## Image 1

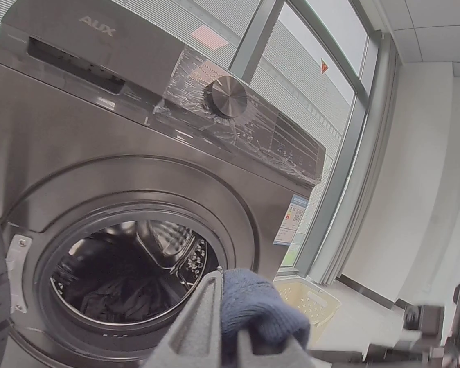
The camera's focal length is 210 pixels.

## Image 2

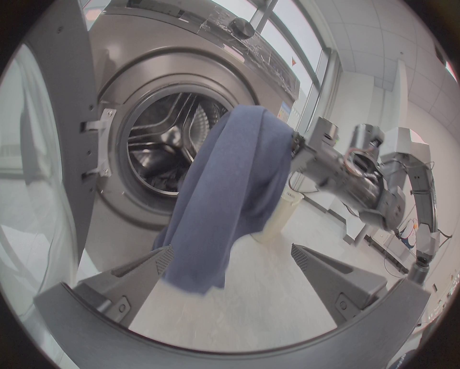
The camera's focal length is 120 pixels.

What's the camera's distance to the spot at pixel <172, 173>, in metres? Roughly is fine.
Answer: It's 0.4 m away.
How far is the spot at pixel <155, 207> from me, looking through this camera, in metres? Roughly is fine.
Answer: I'd estimate 0.3 m.
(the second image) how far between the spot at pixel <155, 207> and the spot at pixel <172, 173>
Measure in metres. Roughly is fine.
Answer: It comes to 0.2 m.
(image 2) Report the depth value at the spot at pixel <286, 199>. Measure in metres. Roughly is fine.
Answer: That's 0.6 m.
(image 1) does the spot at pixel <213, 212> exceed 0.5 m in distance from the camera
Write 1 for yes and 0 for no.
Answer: 0
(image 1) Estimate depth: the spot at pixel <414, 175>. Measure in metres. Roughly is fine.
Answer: It's roughly 1.9 m from the lens.
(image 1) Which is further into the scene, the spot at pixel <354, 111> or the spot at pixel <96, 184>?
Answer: The spot at pixel <354, 111> is deeper.
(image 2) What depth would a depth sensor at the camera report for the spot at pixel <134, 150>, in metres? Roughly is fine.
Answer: About 0.4 m.
